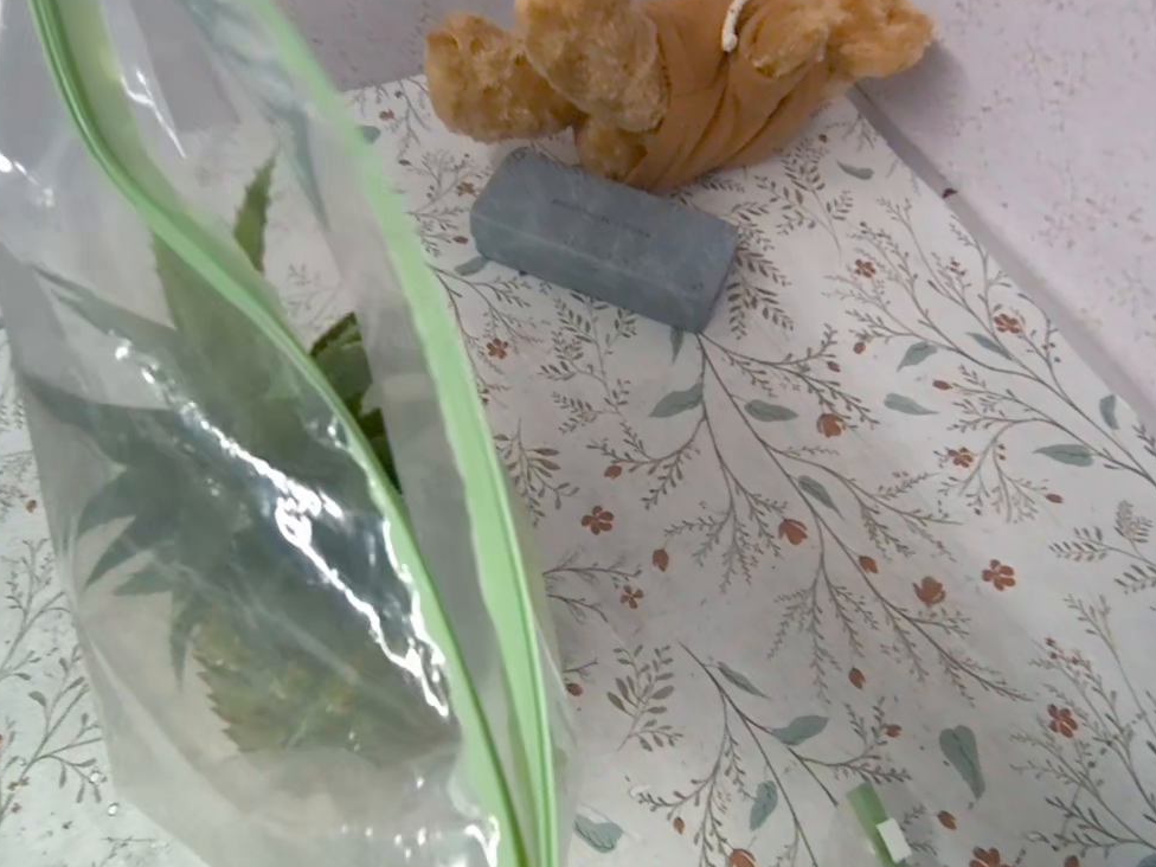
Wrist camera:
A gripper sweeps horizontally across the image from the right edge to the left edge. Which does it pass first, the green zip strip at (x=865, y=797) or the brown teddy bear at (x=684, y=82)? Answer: The green zip strip
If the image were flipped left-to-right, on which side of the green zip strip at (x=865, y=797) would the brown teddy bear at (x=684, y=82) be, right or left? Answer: Right
